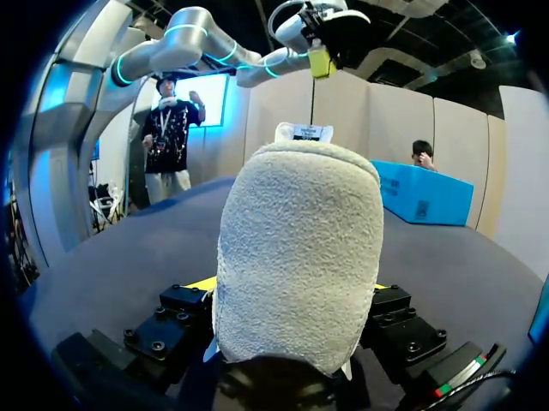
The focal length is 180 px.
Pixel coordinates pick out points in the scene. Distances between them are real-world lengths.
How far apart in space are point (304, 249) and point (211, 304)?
0.057 meters

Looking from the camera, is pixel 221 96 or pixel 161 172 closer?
pixel 161 172

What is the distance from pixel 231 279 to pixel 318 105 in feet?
5.775

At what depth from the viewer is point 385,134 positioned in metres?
1.590

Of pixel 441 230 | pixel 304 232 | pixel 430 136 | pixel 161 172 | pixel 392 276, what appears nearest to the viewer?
pixel 304 232

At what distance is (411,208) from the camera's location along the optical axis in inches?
14.69

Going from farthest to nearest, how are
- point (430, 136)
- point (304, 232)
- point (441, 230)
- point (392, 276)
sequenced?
point (430, 136) > point (441, 230) > point (392, 276) > point (304, 232)

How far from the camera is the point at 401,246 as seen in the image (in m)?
0.262

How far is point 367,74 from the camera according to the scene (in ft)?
12.349

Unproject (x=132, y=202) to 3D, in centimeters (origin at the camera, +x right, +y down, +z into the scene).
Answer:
(-243.8, -13.1, 209.5)

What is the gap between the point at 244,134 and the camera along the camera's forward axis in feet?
6.127

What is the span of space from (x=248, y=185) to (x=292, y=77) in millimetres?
1924

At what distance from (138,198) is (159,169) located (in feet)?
4.680

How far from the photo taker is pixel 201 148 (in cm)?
179.0

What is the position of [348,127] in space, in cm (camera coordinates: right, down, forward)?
(62.2, -83.4, 158.4)

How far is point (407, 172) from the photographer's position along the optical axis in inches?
15.27

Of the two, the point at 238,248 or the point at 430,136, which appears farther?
the point at 430,136

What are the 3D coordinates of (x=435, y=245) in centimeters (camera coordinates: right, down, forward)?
(29.3, 6.8, 26.0)

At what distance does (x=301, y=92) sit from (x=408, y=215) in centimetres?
158.6

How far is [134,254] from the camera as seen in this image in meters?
0.169

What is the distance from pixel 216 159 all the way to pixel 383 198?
1.832m

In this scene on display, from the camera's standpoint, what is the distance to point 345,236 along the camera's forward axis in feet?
0.182

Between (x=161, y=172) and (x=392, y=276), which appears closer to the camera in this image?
(x=392, y=276)
